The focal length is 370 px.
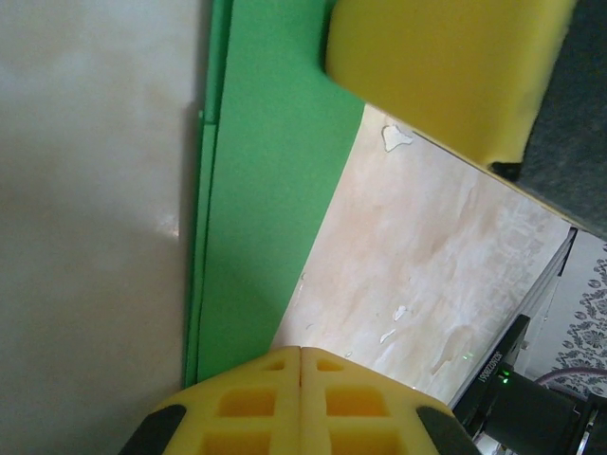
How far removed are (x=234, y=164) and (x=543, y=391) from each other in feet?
1.193

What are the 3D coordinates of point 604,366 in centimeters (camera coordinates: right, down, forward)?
(45.9, 20.3, 55.2)

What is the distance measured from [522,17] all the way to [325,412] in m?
0.064

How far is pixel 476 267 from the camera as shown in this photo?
0.203m

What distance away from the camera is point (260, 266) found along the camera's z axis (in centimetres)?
7.7

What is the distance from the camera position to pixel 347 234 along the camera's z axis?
0.325 ft

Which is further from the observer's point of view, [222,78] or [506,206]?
[506,206]

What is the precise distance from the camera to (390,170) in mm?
104

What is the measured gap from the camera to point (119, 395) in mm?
64

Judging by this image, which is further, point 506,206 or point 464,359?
point 464,359

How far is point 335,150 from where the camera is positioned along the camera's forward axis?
0.269 ft

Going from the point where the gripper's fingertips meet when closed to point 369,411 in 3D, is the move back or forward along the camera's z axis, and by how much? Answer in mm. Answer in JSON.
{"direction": "back", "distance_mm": 21}

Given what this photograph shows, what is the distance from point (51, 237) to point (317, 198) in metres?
0.051

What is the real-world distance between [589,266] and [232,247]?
621 millimetres

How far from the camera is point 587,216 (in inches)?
2.12

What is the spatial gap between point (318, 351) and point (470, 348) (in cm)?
21.7

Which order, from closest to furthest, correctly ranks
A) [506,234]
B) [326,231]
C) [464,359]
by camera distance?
1. [326,231]
2. [506,234]
3. [464,359]

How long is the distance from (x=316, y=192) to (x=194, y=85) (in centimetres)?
3.6

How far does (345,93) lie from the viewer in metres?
0.078

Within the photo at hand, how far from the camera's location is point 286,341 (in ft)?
0.312

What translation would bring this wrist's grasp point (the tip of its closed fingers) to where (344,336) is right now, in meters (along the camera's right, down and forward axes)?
(0.014, -0.001, 0.024)

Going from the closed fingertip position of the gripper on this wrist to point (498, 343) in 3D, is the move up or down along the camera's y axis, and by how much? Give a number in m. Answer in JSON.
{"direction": "down", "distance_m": 0.071}

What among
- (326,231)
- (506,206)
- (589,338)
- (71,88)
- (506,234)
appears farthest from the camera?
(589,338)

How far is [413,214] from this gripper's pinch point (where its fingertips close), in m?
0.062

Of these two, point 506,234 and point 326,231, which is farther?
point 506,234

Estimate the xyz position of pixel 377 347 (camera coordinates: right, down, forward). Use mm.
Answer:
(30, 44, 139)

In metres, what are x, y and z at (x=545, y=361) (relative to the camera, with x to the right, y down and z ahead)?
(0.408, 0.215, 0.605)
